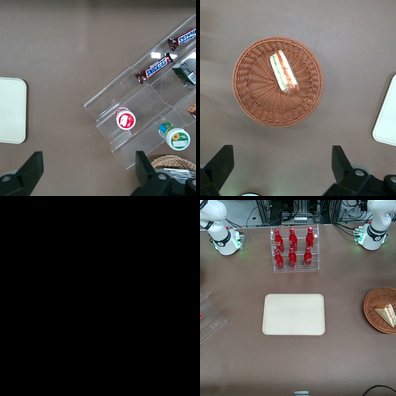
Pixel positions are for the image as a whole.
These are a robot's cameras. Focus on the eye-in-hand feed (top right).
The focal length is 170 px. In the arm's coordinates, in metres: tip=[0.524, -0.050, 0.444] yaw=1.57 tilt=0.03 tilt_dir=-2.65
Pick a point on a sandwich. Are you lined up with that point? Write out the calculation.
Sandwich: pixel (283, 72)
Going straight down, the gripper lands at: (294, 91)
Error right in the picture ≈ -0.027 m
Error up in the picture ≈ 0.069 m
Picture right, in the arm's axes = (cos(yaw), sin(yaw)) = (cos(1.57), sin(1.57)) = (0.001, 1.000)
Picture up, in the arm's axes = (-sin(yaw), cos(yaw)) = (-1.000, 0.001)
Move = error right × picture right + error up × picture up = -0.027 × (0.001, 1.000) + 0.069 × (-1.000, 0.001) = (-0.069, -0.027) m
New position = tip + move = (0.524, -0.050) + (-0.069, -0.027) = (0.455, -0.077) m
Length of the move = √((-0.069)² + (-0.027)²) = 0.074 m
Lined up (within 0.02 m)? 0.074 ≥ 0.02, so no
